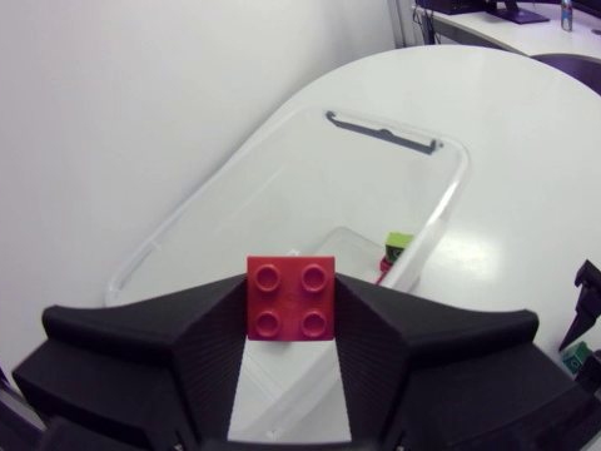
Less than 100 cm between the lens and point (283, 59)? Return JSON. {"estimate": true}
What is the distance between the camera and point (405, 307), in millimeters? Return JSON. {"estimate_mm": 62}
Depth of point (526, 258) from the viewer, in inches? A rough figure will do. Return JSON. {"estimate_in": 11}
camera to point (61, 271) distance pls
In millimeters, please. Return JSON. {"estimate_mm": 349}
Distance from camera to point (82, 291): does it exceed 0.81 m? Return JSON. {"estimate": false}
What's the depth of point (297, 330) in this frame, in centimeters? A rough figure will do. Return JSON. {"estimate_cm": 10}
